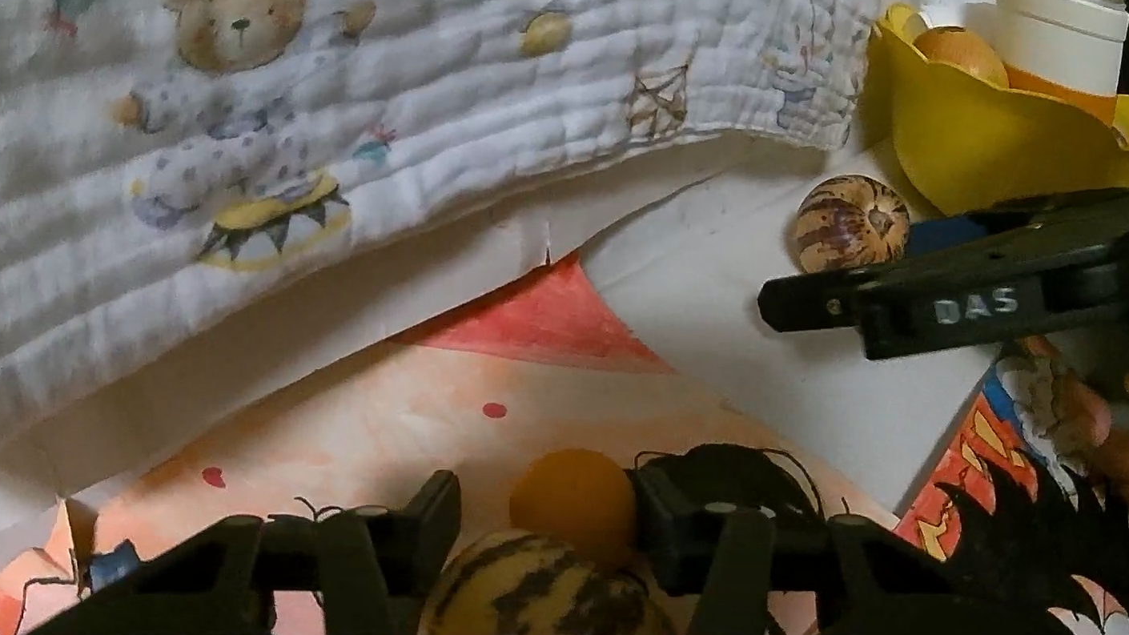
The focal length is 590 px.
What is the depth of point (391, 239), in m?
0.140
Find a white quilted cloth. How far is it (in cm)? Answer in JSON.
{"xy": [378, 26], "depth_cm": 11.4}
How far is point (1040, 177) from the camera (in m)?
0.197
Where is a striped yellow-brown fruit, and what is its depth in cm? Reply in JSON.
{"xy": [539, 592], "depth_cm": 9.9}
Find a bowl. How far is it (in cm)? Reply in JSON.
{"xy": [978, 138], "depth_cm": 21.4}
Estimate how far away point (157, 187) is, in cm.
9.2
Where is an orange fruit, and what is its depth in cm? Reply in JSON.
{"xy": [573, 500], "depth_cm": 13.5}
